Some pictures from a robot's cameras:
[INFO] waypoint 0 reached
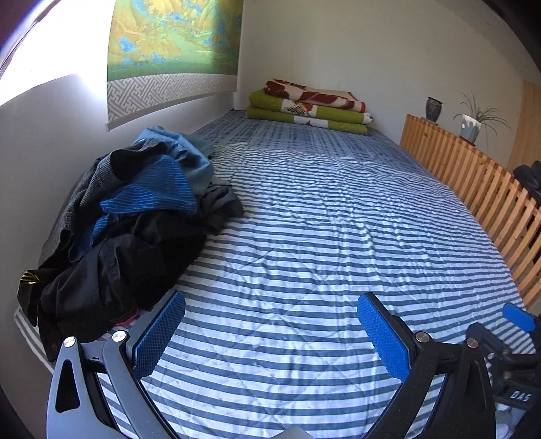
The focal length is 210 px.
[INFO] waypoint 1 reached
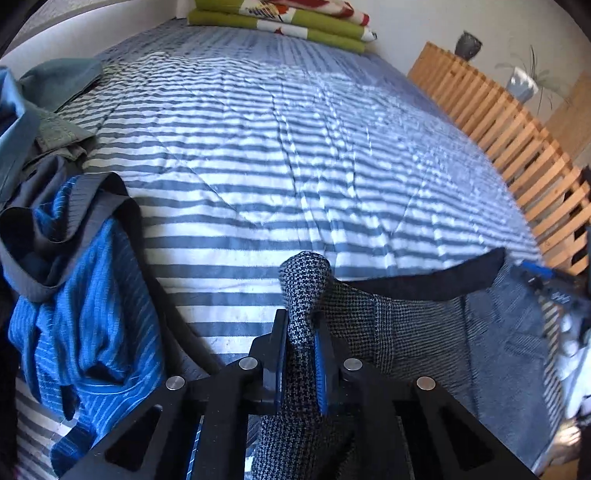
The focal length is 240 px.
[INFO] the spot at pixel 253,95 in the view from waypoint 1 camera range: 31.8 cm
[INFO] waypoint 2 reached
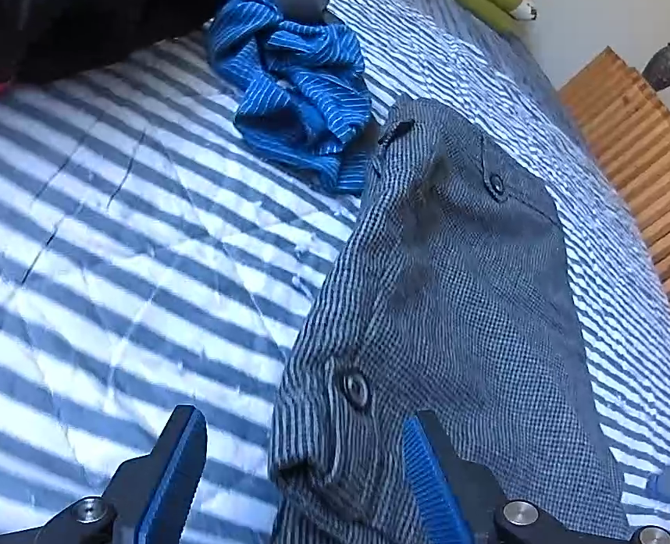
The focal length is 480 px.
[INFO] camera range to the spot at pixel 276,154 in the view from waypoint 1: 24.9 cm
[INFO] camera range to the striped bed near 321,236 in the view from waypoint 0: 41.3 cm
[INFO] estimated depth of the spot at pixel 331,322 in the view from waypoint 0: 27.7 cm
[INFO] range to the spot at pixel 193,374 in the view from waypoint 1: 11.9 cm
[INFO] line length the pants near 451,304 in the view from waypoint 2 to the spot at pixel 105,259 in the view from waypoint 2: 19.7 cm
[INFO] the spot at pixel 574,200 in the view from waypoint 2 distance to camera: 68.5 cm
